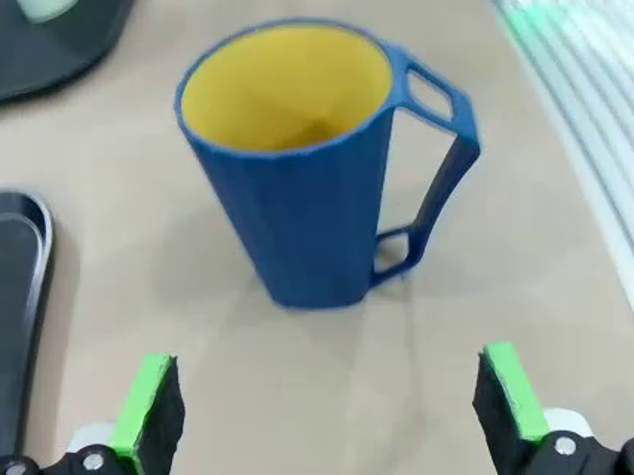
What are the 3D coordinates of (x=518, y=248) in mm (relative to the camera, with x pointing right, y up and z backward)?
(104, -6, -266)

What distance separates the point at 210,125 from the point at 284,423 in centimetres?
12.9

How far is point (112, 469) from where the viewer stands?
0.094 metres

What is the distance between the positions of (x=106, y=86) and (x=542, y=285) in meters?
0.339

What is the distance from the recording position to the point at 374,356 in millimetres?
240

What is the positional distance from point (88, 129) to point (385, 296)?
0.246m

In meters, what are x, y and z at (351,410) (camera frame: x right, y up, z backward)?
(0.015, -0.075, -0.226)

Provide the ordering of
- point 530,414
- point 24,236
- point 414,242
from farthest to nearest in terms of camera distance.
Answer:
point 24,236 > point 414,242 > point 530,414

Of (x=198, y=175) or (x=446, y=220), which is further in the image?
(x=198, y=175)

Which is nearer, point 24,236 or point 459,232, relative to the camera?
point 459,232

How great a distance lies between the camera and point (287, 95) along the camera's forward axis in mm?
216

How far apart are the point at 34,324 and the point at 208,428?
113 millimetres

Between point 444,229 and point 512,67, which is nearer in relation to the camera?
point 444,229

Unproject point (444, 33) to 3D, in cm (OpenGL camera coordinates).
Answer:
(9.7, 15.5, -38.2)

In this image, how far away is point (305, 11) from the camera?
0.416 metres

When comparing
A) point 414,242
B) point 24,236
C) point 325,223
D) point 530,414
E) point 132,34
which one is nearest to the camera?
point 530,414

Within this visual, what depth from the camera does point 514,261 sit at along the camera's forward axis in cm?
26.1

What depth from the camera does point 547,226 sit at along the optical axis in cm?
27.2

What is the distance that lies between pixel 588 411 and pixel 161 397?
0.183m

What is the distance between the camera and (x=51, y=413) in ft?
0.775

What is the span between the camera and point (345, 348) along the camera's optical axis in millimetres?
244

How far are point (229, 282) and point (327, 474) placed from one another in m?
0.109

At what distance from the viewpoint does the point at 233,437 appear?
224mm
